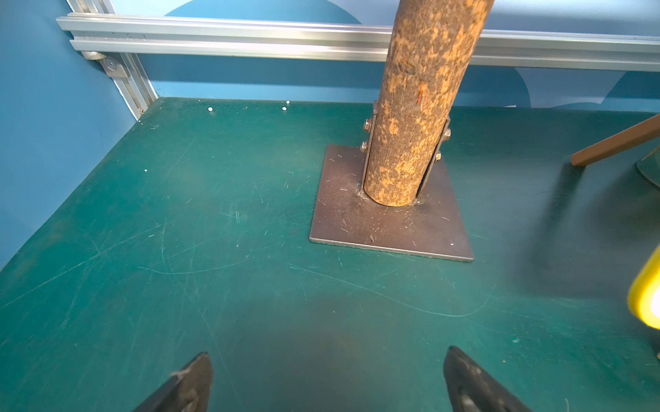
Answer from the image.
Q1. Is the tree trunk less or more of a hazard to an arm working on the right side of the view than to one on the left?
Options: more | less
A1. more

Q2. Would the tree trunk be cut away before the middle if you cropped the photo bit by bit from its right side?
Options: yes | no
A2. yes

